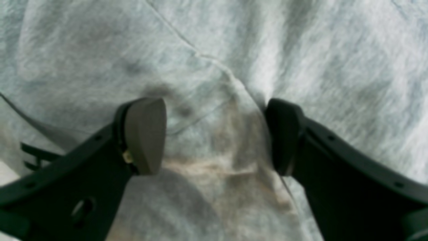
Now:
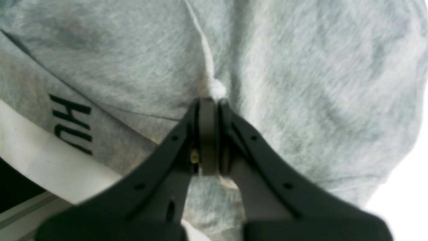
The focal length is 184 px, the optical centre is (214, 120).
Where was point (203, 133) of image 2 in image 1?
moved
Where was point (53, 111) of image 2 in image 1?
[24, 161]
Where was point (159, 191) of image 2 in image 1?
on the gripper
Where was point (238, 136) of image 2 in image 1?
on the gripper
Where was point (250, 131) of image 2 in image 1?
on the gripper
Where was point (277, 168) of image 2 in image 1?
on the gripper
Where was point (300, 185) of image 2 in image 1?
on the gripper
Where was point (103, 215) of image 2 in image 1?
on the gripper
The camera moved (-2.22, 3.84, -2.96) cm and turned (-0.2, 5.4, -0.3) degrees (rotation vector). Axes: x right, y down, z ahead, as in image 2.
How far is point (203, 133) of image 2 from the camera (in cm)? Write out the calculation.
Match in image 1: it moved, so can't triangulate
Depth ≈ 9.4 cm
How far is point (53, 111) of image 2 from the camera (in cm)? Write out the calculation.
Match in image 1: (24, 161)
Lens distortion: small
Corrected for the turn = (24, 161) rotated by (0.2, -5.4, 0.3) degrees = (-16, 164)
Shift in x = -16 - 53 = -69 px
Pixels from centre = -16 - 214 = -230 px
Depth = (focal length × move right - pixels from centre × move ahead) / shift = (184 × (-2.22) - (-230) × (-2.96)) / (-69) = (-408.48 - 680.8) / (-69) = -1089.28 / (-69) = 15.8 cm
